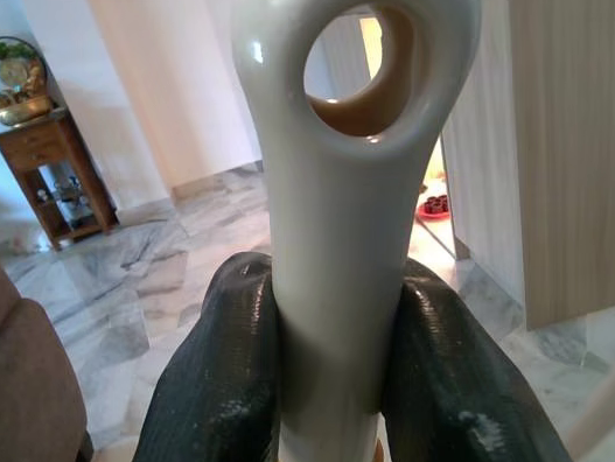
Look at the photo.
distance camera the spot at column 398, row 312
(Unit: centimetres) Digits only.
7.5
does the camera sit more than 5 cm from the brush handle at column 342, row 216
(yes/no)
Yes.
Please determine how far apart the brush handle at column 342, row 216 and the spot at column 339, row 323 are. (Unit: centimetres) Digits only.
1.7
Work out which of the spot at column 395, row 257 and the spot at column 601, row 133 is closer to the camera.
spot at column 395, row 257
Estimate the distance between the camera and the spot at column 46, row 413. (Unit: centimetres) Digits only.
93.2
